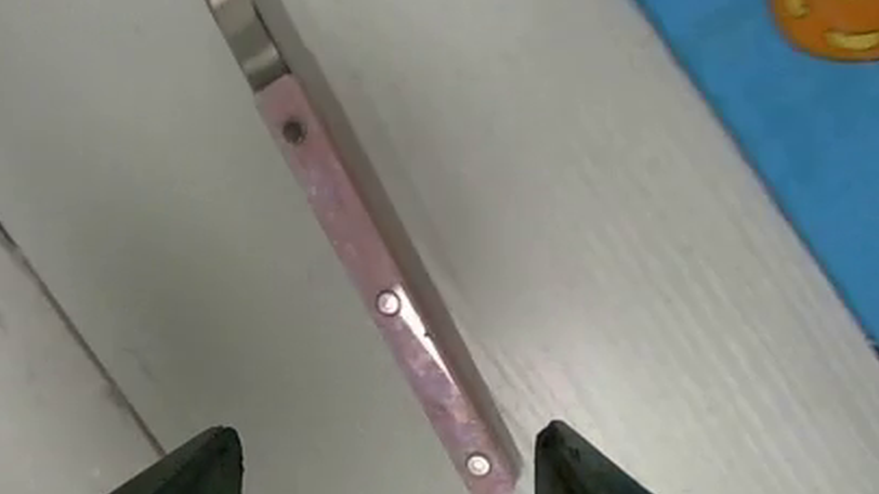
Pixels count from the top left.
Q1. Find: distance between gripper tips and the fork at (347, 228). (in mm)
A1. About 74 mm

